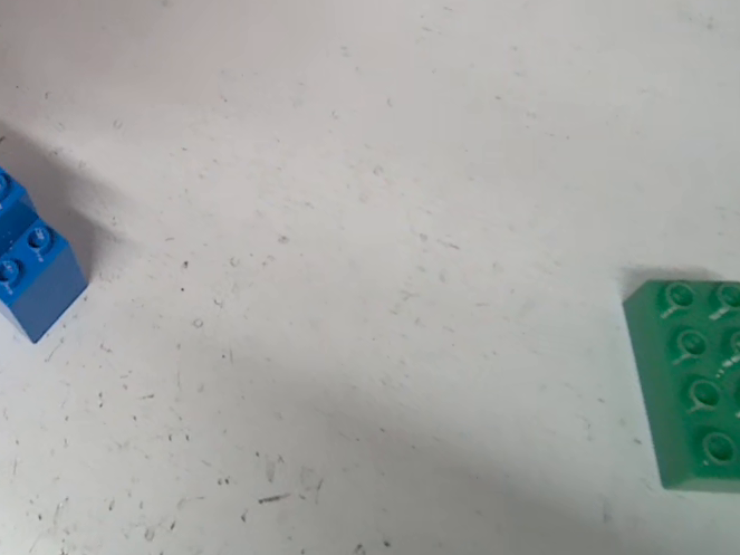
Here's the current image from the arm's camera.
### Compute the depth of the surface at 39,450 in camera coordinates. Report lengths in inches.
10.4 inches.

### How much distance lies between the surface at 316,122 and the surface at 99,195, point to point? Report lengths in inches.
3.9 inches.

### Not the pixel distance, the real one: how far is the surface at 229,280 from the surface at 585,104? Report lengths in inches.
6.6 inches.

